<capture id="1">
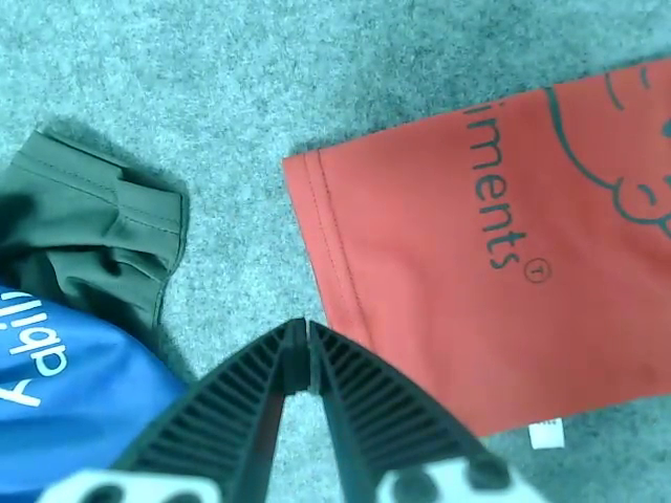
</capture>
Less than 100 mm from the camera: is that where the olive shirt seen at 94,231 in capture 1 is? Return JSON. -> {"value": false}
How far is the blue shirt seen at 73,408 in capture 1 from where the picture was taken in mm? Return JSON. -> {"value_mm": 205}
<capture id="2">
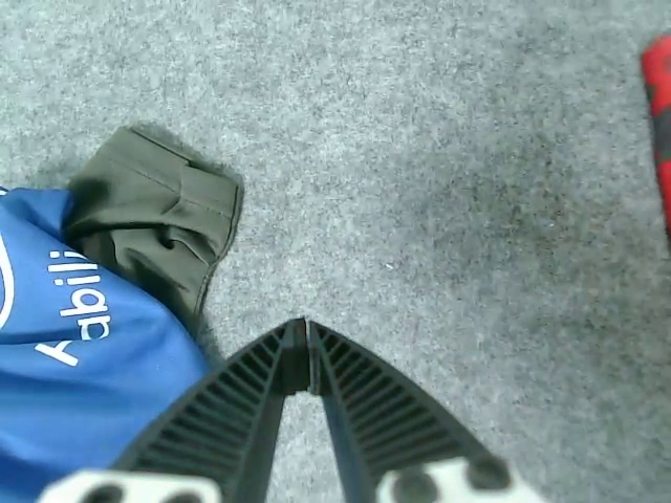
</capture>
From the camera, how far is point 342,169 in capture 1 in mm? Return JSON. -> {"value_mm": 207}
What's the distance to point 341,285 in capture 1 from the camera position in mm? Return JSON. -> {"value_mm": 218}
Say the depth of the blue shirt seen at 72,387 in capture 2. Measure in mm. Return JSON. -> {"value_mm": 199}
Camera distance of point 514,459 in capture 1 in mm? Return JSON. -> {"value_mm": 237}
